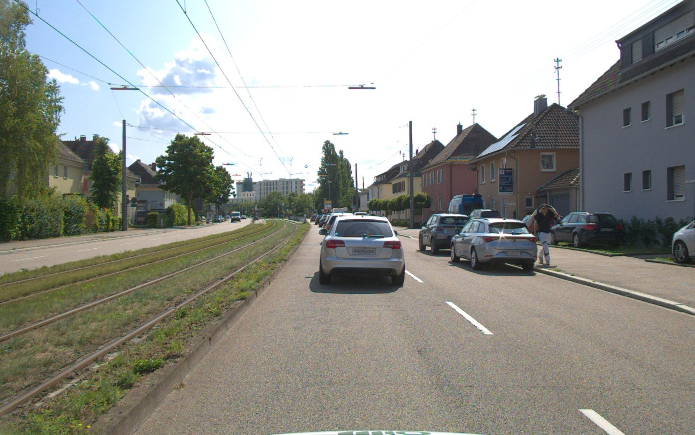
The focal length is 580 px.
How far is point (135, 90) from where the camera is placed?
3481cm

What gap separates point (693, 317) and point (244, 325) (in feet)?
22.6

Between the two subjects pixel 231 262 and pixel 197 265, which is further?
pixel 231 262

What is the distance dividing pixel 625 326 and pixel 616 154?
68.6 feet

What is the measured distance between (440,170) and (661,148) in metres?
42.2

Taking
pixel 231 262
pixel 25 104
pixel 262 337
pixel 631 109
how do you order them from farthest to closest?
pixel 25 104 > pixel 631 109 > pixel 231 262 > pixel 262 337

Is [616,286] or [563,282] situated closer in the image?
[616,286]

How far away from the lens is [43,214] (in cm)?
4091

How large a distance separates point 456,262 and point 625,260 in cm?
520

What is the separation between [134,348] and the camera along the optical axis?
21.1 feet

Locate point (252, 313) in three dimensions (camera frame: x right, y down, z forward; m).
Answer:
(-1.54, 1.44, 8.90)

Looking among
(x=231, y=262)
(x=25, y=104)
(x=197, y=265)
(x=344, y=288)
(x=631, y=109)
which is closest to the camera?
(x=344, y=288)

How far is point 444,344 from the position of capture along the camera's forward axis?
23.0ft

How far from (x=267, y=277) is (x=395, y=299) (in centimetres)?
340

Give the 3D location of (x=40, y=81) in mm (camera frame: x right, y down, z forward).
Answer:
(-21086, -8537, 39397)

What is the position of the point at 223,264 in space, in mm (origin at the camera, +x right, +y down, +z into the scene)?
(-3826, 1411, 17219)

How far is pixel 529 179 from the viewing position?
4065 cm

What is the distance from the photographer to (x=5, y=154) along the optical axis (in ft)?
119

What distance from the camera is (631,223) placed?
2535 cm

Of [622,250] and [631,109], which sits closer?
[622,250]

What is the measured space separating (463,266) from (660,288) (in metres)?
6.45

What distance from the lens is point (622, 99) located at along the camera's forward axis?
2644cm

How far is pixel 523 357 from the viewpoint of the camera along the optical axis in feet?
21.0
